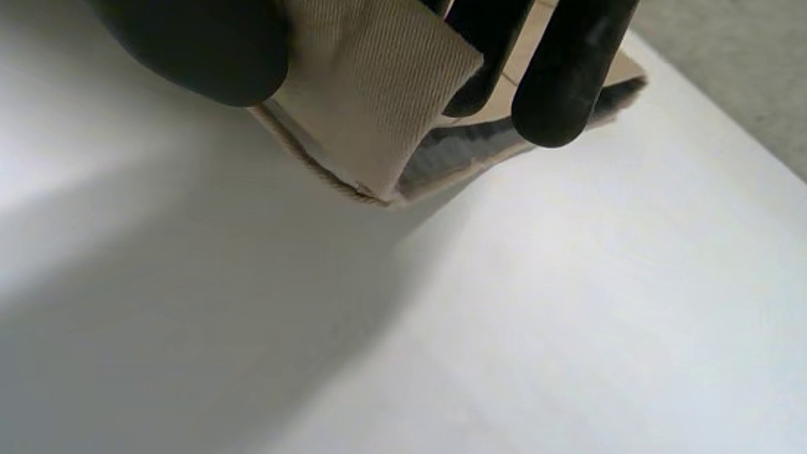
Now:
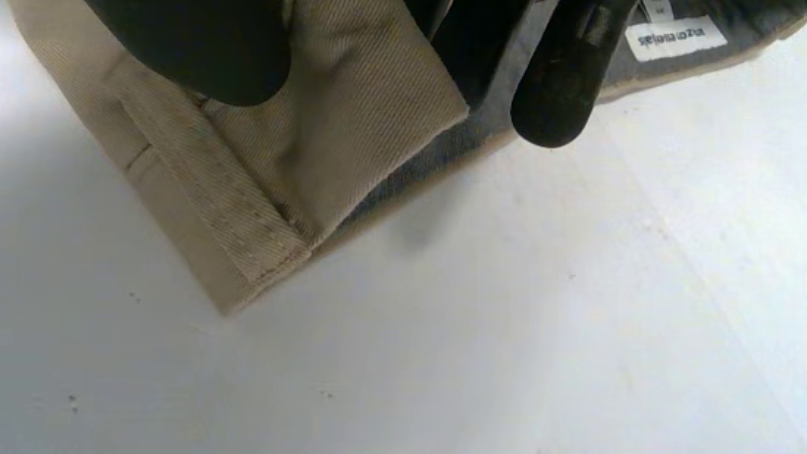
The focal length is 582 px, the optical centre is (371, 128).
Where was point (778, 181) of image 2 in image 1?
[588, 310]
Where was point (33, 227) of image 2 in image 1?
out of view
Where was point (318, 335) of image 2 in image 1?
out of view
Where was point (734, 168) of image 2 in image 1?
[543, 312]
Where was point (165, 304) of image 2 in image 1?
out of view
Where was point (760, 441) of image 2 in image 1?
out of view
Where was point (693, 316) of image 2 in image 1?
out of view
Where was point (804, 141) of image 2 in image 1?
[602, 254]
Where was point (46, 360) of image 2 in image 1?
out of view
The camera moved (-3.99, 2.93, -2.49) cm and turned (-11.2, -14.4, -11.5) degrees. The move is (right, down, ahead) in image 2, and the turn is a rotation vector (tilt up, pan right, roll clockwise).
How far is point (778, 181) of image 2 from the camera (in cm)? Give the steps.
Match in image 1: (588, 310)
Lens distortion: small
Without the rotation = (588, 310) rotated by (11.2, 14.4, 11.5) degrees = (723, 263)
Shift in y = 263 - 181 = 82 px
Pixels from centre = 263 - 128 = 135 px
Depth = (focal length · move down - pixels from centre · move ahead) / shift = (582 · 2.93 - 135 · (-2.49)) / 82 = (1705.26 - (-336.15)) / 82 = 2041.41 / 82 = 24.9 cm
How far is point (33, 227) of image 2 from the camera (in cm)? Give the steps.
Match in image 1: out of view, so can't triangulate
Depth ≈ 12.0 cm
